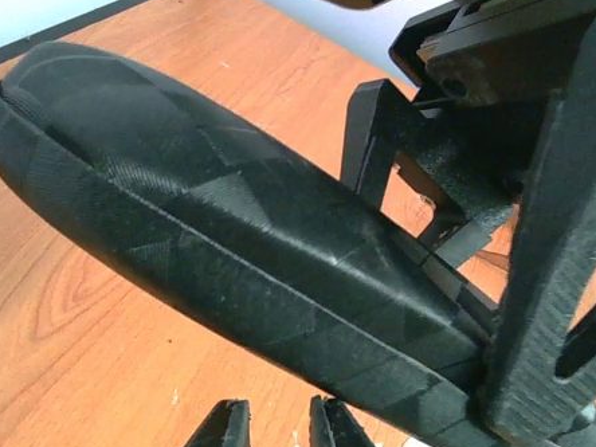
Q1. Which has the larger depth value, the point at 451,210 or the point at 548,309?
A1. The point at 451,210.

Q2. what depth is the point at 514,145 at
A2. Approx. 15.9 centimeters.

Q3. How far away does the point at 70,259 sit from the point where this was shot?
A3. Approx. 33.9 centimeters.

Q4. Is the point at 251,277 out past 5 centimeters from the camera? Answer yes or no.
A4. Yes.

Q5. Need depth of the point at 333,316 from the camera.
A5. Approx. 8.8 centimeters.

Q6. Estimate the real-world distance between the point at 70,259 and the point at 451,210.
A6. Approx. 26.2 centimeters.

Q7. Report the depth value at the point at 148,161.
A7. Approx. 7.9 centimeters.

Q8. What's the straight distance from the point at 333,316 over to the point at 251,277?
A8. Approx. 1.6 centimeters.

